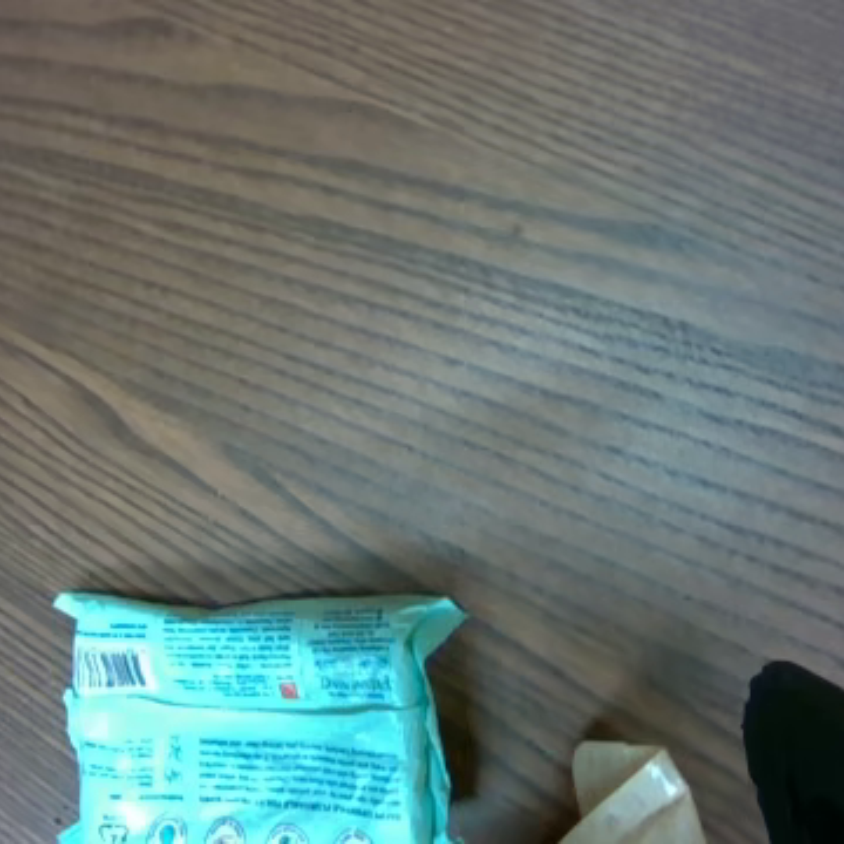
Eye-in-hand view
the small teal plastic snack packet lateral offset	Left by 3.7 centimeters.
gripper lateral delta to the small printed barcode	Left by 8.2 centimeters.
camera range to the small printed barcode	22.7 centimeters.
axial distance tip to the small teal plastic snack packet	8.7 centimeters.
